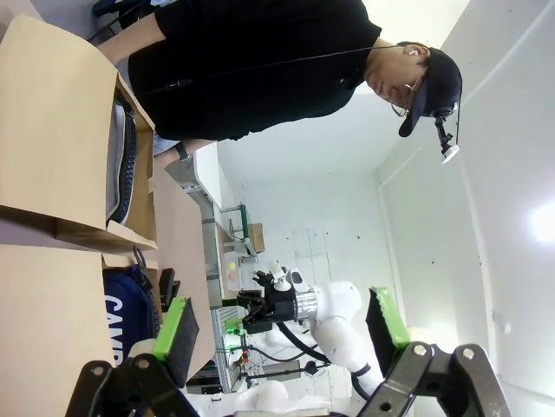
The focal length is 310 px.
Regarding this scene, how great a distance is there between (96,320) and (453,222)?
9.091 feet

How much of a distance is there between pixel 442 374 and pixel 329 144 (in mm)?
3396

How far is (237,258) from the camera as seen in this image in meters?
2.503

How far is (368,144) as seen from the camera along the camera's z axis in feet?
11.085

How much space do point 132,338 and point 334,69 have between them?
646mm

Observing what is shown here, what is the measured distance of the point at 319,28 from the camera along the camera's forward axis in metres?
0.578

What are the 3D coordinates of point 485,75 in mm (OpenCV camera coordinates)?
(1531, -1014, 1805)

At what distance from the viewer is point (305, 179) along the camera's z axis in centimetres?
393.6

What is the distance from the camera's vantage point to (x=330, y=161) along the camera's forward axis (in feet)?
11.966

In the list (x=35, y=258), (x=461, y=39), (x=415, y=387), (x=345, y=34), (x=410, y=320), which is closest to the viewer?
(x=415, y=387)

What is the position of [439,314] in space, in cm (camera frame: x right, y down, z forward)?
(154.8, 96.3, 263.6)

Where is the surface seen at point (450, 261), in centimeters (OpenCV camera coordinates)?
(154.1, 43.3, 249.3)

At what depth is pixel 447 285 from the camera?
8.277 feet

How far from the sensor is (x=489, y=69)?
5.740ft

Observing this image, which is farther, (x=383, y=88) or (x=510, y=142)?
(x=510, y=142)

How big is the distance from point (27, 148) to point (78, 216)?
9.4 centimetres

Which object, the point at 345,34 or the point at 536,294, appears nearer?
the point at 345,34

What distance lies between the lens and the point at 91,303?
0.942ft

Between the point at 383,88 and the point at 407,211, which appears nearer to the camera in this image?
the point at 383,88

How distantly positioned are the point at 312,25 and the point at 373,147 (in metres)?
3.052

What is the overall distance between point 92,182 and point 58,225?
0.089 metres

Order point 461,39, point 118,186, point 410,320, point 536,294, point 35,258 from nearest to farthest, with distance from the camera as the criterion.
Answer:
point 35,258 < point 118,186 < point 536,294 < point 461,39 < point 410,320

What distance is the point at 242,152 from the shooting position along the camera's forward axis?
3.365 metres
